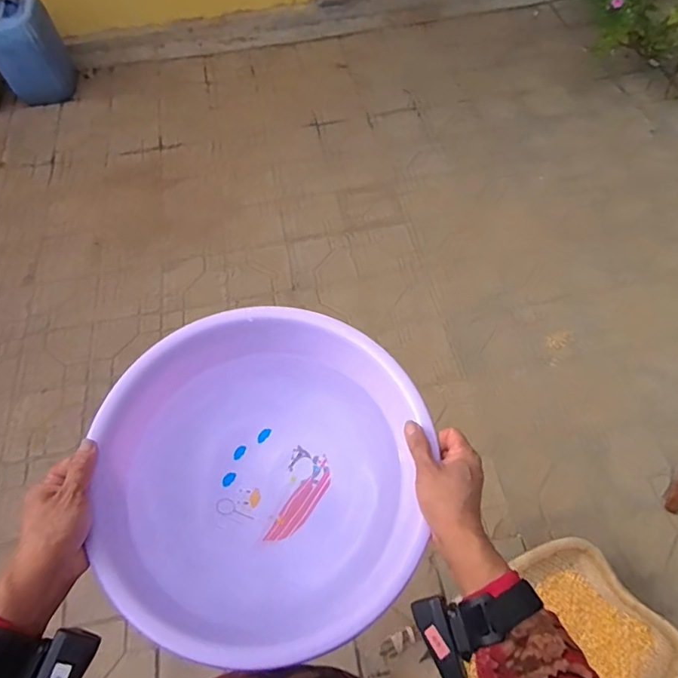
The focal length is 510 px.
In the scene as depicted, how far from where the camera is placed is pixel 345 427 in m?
0.615

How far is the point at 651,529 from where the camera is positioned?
4.555ft

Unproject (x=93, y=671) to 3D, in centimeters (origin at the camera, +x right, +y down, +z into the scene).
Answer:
(-60.8, 82.3, 126.1)

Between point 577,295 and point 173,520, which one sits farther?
point 577,295

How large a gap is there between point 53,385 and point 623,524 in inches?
72.00

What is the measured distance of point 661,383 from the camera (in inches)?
61.04

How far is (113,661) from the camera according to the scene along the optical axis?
1.272m

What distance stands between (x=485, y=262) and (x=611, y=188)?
2.166 ft

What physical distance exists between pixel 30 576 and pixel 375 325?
4.878ft

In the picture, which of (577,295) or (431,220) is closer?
(577,295)

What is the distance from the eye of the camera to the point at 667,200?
2.249 metres

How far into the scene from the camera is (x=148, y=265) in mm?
2036

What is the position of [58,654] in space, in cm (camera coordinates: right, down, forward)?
(-21.7, 24.4, 39.5)

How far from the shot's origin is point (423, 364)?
172.0cm

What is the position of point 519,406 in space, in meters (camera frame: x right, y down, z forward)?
(0.572, 0.213, 1.616)

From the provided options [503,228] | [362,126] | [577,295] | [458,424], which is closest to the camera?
[458,424]

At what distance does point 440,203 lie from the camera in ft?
7.116

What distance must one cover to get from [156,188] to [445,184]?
1.289 metres

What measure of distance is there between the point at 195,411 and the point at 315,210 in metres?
1.677

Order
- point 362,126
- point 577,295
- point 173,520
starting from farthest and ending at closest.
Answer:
point 362,126, point 577,295, point 173,520

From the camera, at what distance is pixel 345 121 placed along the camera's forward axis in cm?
249.1

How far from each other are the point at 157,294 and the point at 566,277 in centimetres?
152.4

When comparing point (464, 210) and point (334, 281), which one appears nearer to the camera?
point (334, 281)
